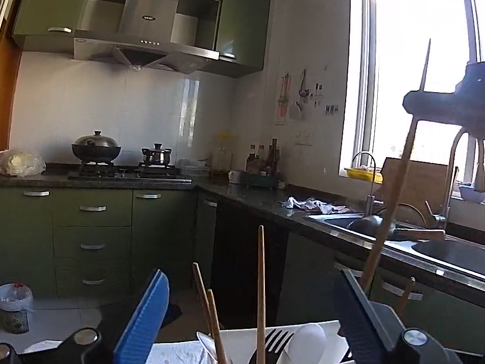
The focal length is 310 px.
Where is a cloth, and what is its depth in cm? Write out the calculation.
Position in the image: (309, 205)
Opposite edges: (285, 200), (350, 211)
Apparent size = √((350 - 285)² + (211 - 200)²) = 66 px
Real size ≈ 30.4 cm
Distance from the camera = focal length · real size / apparent size = 310 · 30.4 / 66 = 142.8 cm
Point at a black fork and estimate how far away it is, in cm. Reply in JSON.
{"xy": [278, 338], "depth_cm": 25.2}
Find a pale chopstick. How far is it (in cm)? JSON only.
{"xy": [219, 357], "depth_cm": 20.1}
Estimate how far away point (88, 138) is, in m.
1.68
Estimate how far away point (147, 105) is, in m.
2.15
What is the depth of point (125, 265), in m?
1.73
